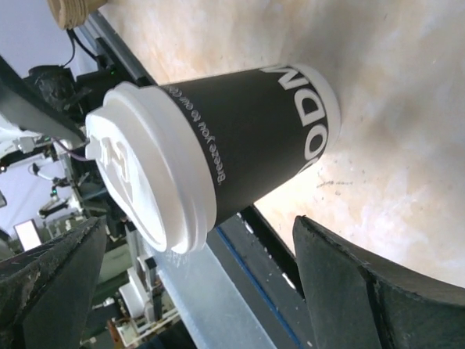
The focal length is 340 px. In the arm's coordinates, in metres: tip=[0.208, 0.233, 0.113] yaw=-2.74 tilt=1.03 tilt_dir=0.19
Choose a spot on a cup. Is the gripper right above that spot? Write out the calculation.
Cup: at (202, 142)
Going straight down, the gripper lands at: (199, 222)
Error right in the image ~ -0.013 m
Error up in the image ~ 0.031 m
Image right, in the arm's axes = (cos(yaw), sin(yaw)) = (cos(-2.74), sin(-2.74)) = (-0.920, -0.391)
Image up, in the arm's axes = (-sin(yaw), cos(yaw)) = (0.391, -0.920)
Move = error right * image right + error up * image up = -0.013 * (-0.920, -0.391) + 0.031 * (0.391, -0.920) = (0.024, -0.023) m
New position = tip + move = (0.208, 0.233) + (0.024, -0.023) = (0.232, 0.210) m
Distance to move = sqrt(0.024**2 + (-0.023)**2) = 0.033 m
Lined up (within 0.02 m)? 0.033 >= 0.02, so no
